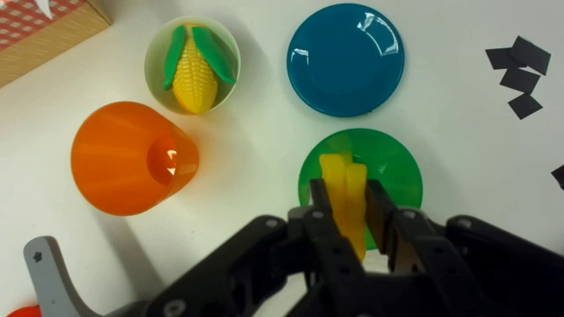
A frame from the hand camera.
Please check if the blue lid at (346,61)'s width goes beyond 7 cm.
yes

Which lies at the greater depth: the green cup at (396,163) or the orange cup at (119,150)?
orange cup

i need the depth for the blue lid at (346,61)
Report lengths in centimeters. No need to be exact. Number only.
28

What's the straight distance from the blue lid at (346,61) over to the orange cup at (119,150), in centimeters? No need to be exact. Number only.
20

